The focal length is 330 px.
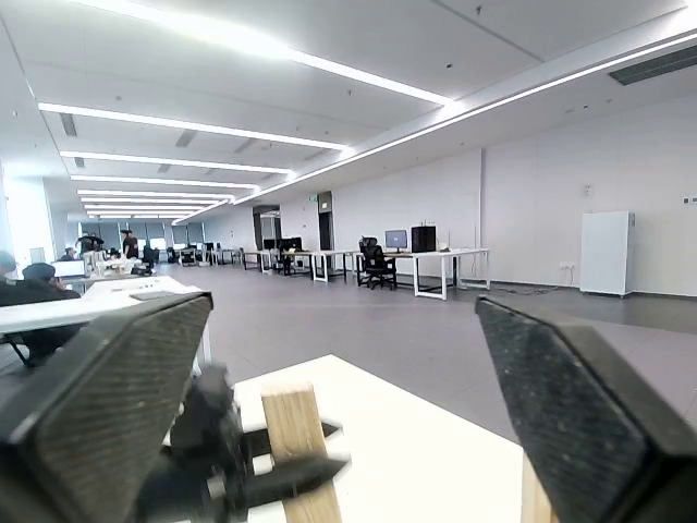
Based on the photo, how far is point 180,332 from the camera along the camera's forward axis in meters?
0.079

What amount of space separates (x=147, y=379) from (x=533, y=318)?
0.083m

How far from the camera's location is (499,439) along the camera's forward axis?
0.496 meters

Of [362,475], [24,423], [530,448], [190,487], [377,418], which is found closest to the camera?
[24,423]

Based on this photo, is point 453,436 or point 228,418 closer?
point 228,418

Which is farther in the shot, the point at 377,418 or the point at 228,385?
the point at 377,418

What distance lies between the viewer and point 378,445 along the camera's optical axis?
50.8 centimetres

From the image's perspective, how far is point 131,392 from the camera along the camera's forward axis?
0.064m

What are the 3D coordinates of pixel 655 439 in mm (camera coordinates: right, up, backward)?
(43, -22, -46)

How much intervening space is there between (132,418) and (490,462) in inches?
19.91

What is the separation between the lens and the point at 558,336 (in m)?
0.065

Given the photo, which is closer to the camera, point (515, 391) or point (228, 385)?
point (515, 391)

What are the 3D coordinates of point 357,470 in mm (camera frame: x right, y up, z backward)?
(15, -264, -460)

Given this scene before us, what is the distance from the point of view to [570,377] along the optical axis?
0.061 meters

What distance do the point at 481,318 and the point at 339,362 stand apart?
798mm

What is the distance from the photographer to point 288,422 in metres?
0.240

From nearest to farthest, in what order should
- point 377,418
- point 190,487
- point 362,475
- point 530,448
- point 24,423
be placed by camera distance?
point 24,423 → point 530,448 → point 190,487 → point 362,475 → point 377,418

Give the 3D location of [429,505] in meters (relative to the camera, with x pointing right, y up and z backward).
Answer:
(0.098, -0.265, -0.391)

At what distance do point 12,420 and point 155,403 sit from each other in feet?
0.089

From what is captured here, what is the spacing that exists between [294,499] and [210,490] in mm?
57

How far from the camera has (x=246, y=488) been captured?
215mm

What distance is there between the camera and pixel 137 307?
2.79 inches

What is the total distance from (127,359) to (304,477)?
202 millimetres
